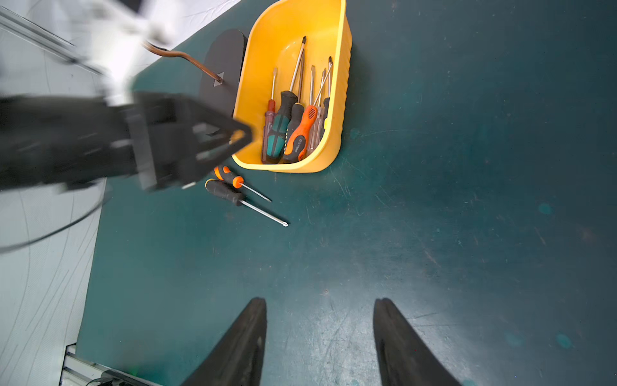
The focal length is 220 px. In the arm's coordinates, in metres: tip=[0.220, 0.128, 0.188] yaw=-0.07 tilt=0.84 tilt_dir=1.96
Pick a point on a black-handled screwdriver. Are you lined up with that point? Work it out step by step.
Black-handled screwdriver: at (223, 192)
Where the gripper would land if lowered straight down: (381, 277)
Offset right in the image: about -0.250 m
Offset up in the image: about 0.117 m
Image right, in the arm's axes = (cos(yaw), sin(yaw)) = (cos(-0.07), sin(-0.07)) = (0.998, -0.070)
Image up, in the arm's axes = (-sin(yaw), cos(yaw)) = (0.070, 0.998)
Move = offset right * image right + offset up * image up = -0.250 * (0.998, -0.070) + 0.117 * (0.070, 0.998) = (-0.241, 0.134) m
New position = tip + move = (0.220, 0.128) + (-0.241, 0.134) = (-0.021, 0.262) m
Distance to move = sqrt((-0.241)^2 + 0.134^2) = 0.276 m
Lined up (within 0.02 m)? 0.276 >= 0.02, so no
